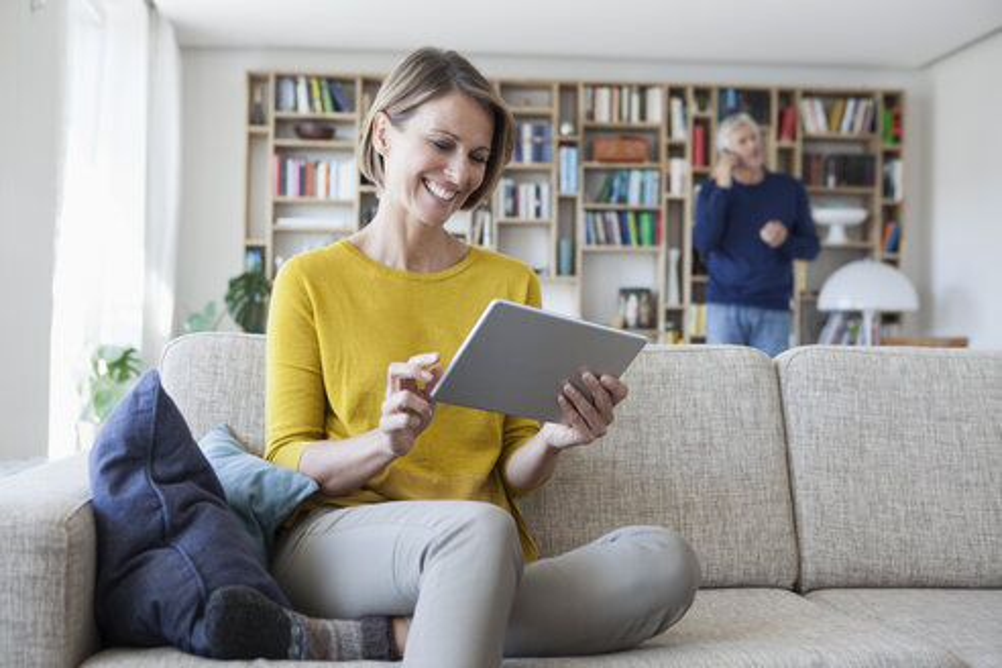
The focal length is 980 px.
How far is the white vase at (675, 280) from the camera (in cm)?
640.6
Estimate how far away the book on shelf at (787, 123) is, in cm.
640.4
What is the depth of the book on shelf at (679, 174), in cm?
637.5
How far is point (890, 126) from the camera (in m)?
6.46
